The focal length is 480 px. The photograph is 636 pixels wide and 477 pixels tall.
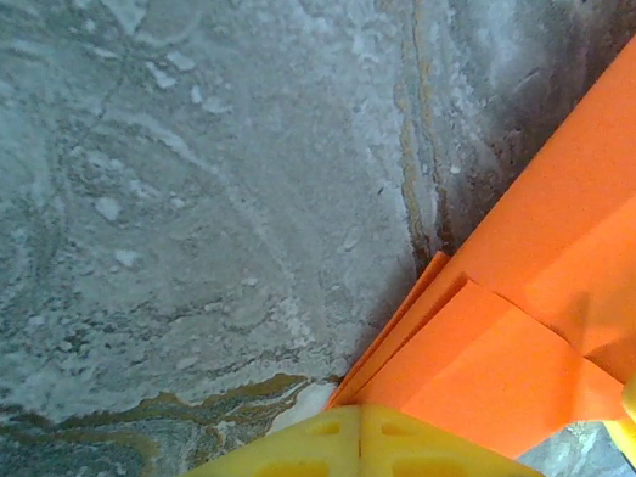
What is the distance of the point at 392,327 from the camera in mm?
87

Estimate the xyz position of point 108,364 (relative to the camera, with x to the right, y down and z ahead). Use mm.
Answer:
(-29, 17, 67)

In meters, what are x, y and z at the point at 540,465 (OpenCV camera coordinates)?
(0.065, 0.067, 0.133)

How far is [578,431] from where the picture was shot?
135 millimetres

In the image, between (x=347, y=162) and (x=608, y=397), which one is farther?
(x=608, y=397)

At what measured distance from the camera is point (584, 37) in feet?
0.27

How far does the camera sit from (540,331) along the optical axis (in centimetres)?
9.7

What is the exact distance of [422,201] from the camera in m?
0.08

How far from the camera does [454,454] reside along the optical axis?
0.07 m

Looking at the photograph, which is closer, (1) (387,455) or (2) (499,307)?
(1) (387,455)

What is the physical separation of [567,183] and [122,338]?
77mm

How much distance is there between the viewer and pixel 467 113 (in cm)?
7.8

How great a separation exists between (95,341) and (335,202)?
39 mm

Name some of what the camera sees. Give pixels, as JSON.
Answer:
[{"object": "folded layers", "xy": [587, 240]}]

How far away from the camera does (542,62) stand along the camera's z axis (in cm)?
8.1

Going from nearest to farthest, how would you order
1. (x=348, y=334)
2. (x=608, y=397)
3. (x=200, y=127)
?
(x=200, y=127) → (x=348, y=334) → (x=608, y=397)

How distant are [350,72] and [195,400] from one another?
0.06 metres

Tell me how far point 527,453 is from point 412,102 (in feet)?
0.35
